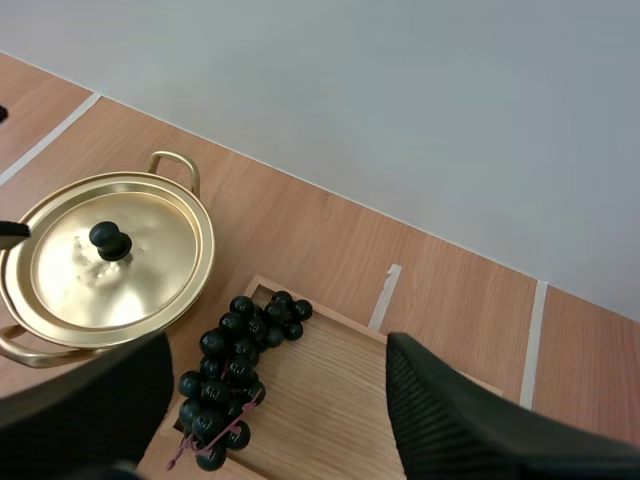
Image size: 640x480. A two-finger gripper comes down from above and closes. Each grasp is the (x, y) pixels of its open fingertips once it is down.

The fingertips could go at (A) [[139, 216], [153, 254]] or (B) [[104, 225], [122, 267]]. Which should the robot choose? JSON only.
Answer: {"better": "B", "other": "misses"}

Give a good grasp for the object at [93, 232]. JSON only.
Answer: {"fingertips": [[106, 216], [123, 277]]}

